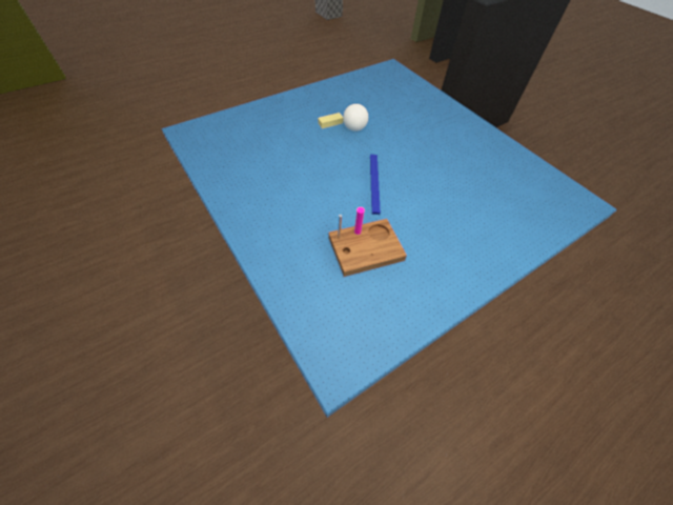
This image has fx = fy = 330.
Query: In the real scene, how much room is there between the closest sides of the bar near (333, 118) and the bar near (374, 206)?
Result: Roughly 6.1 inches
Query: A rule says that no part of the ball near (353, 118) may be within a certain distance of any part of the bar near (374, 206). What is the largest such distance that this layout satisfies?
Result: Roughly 3.6 inches
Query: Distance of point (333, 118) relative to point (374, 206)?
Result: Roughly 13.0 inches
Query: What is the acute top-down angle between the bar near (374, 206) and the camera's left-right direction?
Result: Roughly 88 deg
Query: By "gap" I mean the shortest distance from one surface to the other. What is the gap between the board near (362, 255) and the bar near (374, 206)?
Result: Roughly 1.1 inches
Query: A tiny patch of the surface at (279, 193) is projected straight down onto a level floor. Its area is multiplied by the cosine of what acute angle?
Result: Roughly 0 deg
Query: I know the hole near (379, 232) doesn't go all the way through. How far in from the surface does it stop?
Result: Roughly 0.4 inches
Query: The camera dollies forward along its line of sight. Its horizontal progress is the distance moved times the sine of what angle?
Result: Roughly 35 deg
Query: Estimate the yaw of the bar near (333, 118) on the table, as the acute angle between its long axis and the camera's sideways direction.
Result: Roughly 25 deg
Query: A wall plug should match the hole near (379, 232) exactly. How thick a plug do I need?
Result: Roughly 1.7 inches
